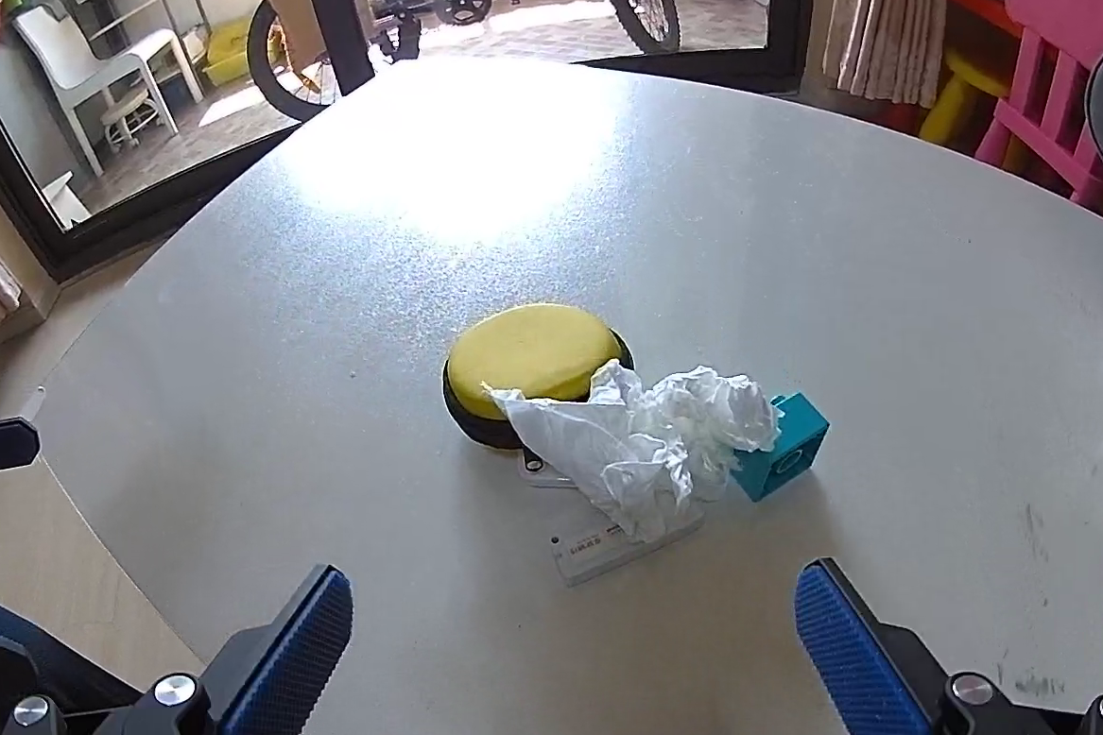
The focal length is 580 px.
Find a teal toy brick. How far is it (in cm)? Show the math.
Pixel: (761, 471)
Edge pixels: (749, 496), (811, 403)
Size in the image = √((811 − 749)² + (496 − 403)²) = 112 px
Actual size ≈ 4.3 cm
Distance from the camera = focal length × actual size ÷ size in the image = 580 × 4.3 ÷ 112 = 22.3 cm
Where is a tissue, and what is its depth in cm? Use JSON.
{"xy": [641, 451], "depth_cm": 19.0}
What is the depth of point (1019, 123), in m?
0.739
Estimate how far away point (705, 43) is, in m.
1.551
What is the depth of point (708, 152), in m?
0.372
